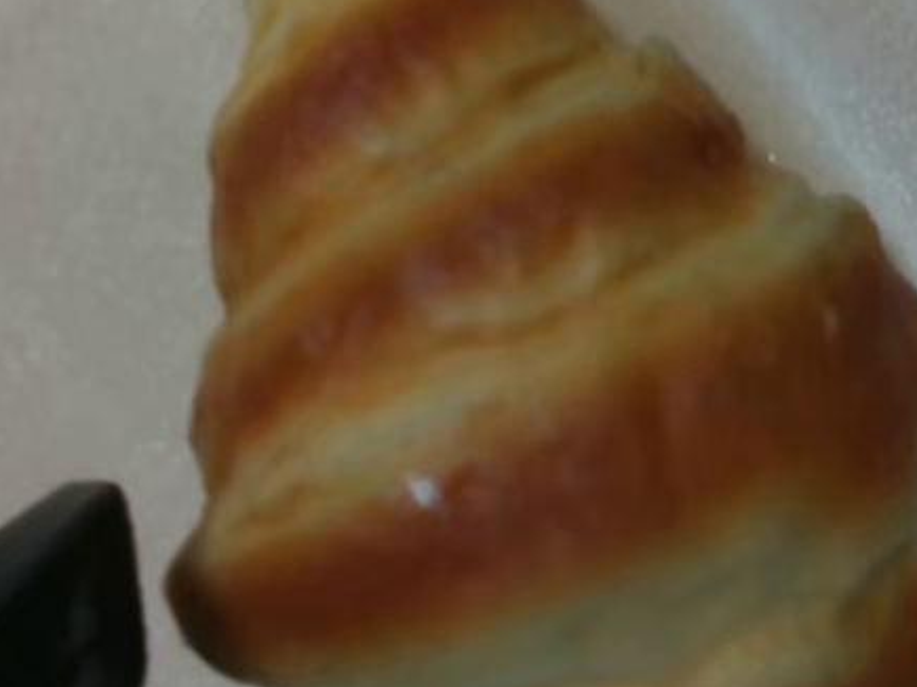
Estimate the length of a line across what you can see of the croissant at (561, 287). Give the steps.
True size ≈ 6.9 cm
Edges: (218, 280), (916, 296)
Size in pixels = √((916 - 218)² + (296 - 280)²) = 698 px
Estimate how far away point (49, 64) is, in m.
0.154
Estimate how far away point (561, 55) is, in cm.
12.4
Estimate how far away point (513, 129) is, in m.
0.118
